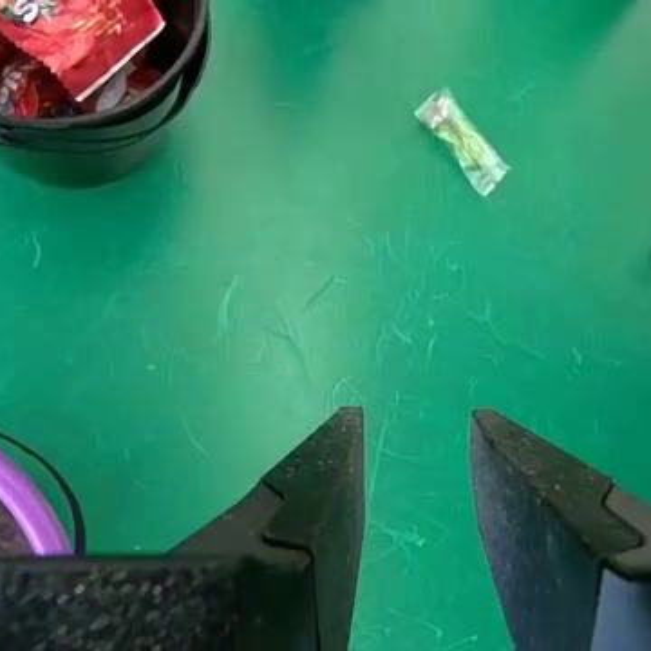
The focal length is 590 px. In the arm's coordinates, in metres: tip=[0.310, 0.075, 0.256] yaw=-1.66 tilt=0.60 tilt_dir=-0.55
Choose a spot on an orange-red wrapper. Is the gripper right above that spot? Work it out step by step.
Orange-red wrapper: pixel (82, 35)
Spot straight below the gripper: (259, 438)
Error right in the image ~ -0.104 m
Error up in the image ~ 0.199 m
Image right, in the arm's axes = (cos(yaw), sin(yaw)) = (cos(-1.66), sin(-1.66)) = (-0.089, -0.996)
Image up, in the arm's axes = (-sin(yaw), cos(yaw)) = (0.996, -0.089)
Move = error right * image right + error up * image up = -0.104 * (-0.089, -0.996) + 0.199 * (0.996, -0.089) = (0.207, 0.086) m
New position = tip + move = (0.310, 0.075) + (0.207, 0.086) = (0.517, 0.161) m
Length of the move = sqrt(0.207**2 + 0.086**2) = 0.224 m
Lined up (within 0.02 m)? 0.224 >= 0.02, so no
